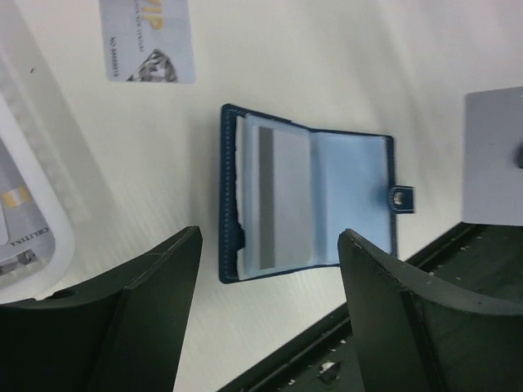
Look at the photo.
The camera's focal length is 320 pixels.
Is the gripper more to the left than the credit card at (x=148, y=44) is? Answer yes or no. no
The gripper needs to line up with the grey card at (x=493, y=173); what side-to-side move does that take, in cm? right by 13.8
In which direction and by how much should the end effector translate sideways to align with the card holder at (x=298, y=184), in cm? right by 2.0
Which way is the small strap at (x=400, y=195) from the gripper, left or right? right
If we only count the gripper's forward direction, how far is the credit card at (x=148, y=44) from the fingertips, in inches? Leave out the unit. 4.8
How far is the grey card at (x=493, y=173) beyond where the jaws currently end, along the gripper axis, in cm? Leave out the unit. 5.5
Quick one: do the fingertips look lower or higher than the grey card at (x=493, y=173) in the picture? lower
